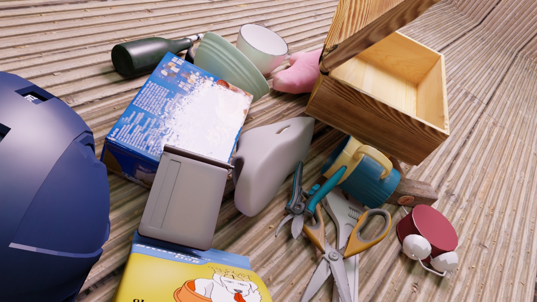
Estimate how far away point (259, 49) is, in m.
0.81
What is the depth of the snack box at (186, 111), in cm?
56.9
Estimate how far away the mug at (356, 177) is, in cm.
63.2
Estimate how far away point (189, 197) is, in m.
0.46
